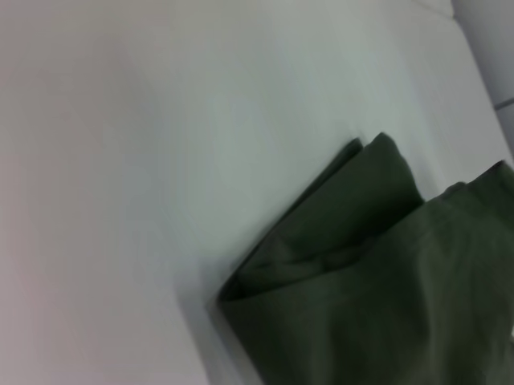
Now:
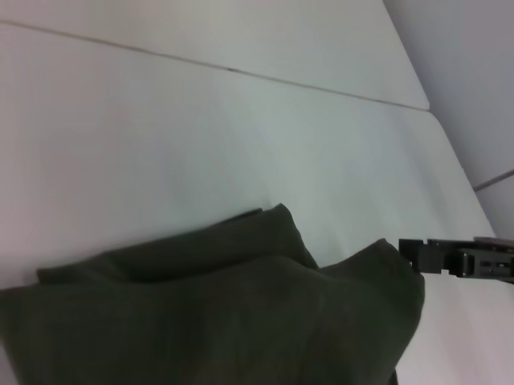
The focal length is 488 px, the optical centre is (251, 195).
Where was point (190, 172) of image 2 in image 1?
[196, 34]
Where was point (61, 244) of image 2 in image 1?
[33, 93]
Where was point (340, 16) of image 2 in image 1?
out of view
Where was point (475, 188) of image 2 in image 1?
[496, 107]
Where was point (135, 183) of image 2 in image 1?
[128, 35]
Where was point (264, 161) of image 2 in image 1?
[282, 38]
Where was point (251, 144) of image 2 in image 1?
[267, 15]
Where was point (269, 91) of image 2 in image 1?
out of view
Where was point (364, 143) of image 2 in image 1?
[389, 39]
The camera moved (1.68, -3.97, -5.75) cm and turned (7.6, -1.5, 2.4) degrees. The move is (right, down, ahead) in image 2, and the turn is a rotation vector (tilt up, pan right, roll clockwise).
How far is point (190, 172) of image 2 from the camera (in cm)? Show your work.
In image 1: (196, 34)
Lens distortion: small
Corrected for the turn = (196, 34) rotated by (-7.6, 1.5, -2.4) degrees = (205, 106)
Shift in y = 106 - 172 = -66 px
Pixels from centre = 106 - 195 = -89 px
Depth = (focal length * move down - pixels from centre * move ahead) / shift = (488 * (-3.97) - (-89) * (-5.75)) / (-66) = (-1937.36 - 511.75) / (-66) = -2449.11 / (-66) = 37.1 cm
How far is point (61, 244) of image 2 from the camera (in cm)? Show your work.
In image 1: (33, 93)
Lens distortion: small
Corrected for the turn = (33, 93) rotated by (-7.6, 1.5, -2.4) degrees = (49, 168)
Shift in y = 168 - 244 = -76 px
Pixels from centre = 168 - 195 = -27 px
Depth = (focal length * move down - pixels from centre * move ahead) / shift = (488 * (-3.97) - (-27) * (-5.75)) / (-76) = (-1937.36 - 155.25) / (-76) = -2092.61 / (-76) = 27.5 cm
